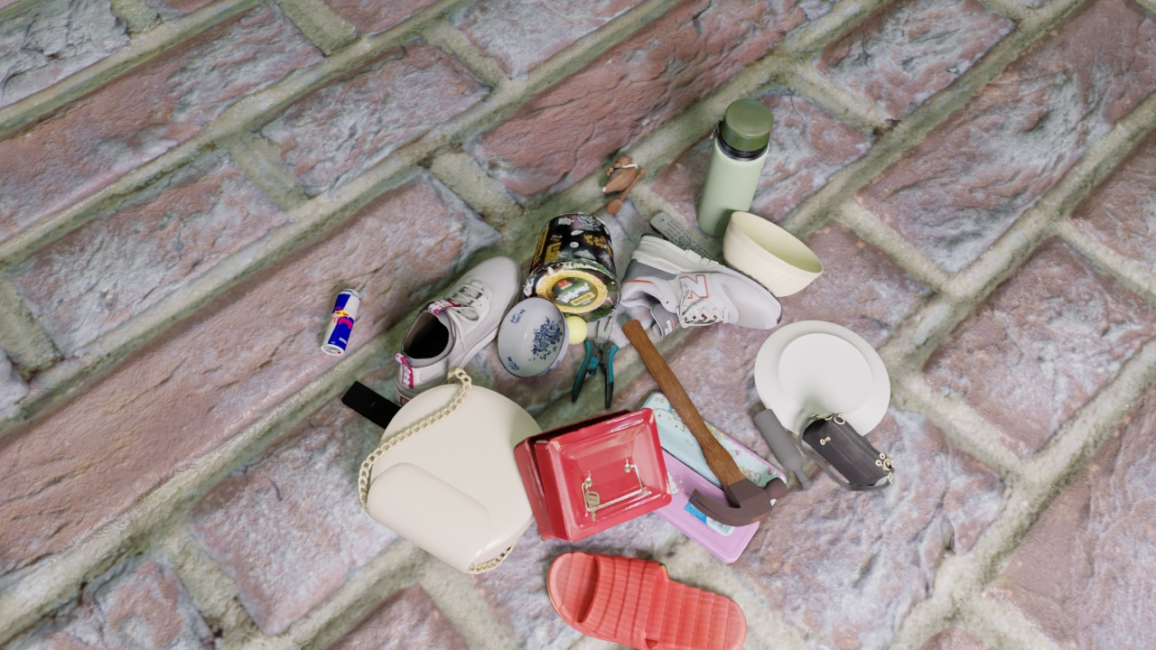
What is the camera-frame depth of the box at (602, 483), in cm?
99.2
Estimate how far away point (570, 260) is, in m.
1.117
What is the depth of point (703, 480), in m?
1.061
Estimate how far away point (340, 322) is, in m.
1.154
